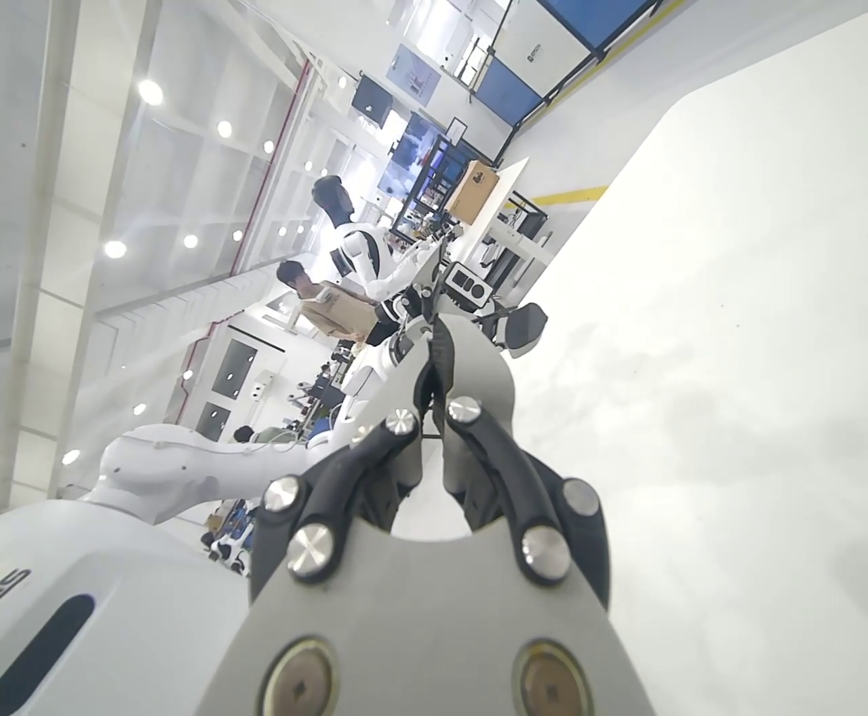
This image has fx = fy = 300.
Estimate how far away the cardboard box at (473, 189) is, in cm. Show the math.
Actual size ~ 33.3 cm
Edges: (457, 218), (487, 166)
Size in pixels = sqrt((487 - 457)**2 + (218 - 166)**2) = 60 px
Depth = focal length * actual size / size in pixels = 300 * 33.3 / 60 = 166.5 cm
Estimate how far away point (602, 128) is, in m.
2.30
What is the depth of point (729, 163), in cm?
33.9
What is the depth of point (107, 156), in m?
2.41
